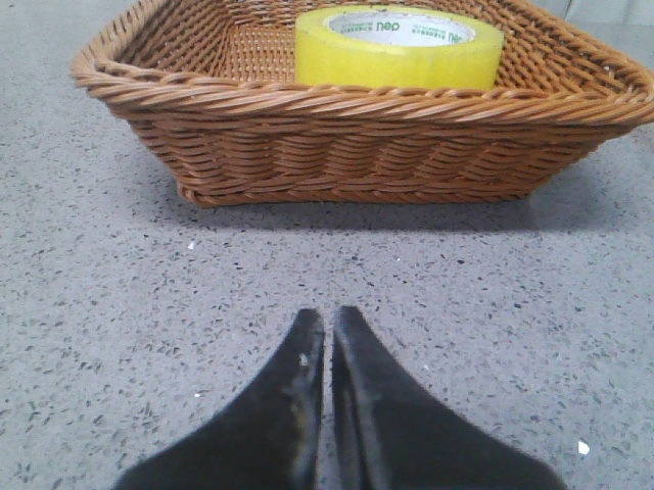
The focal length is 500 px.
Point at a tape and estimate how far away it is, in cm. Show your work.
Position in the image: (360, 45)
Edge pixels: (297, 43), (501, 50)
Apparent span = √((501 − 297)² + (50 − 43)²) = 204 px
True span ≈ 10.3 cm
Distance from the camera = focal length × true span ÷ apparent span = 500 × 10.3 ÷ 204 = 25.2 cm
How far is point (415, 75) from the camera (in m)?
0.23
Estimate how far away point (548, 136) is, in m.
0.20
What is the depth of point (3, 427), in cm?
14.3
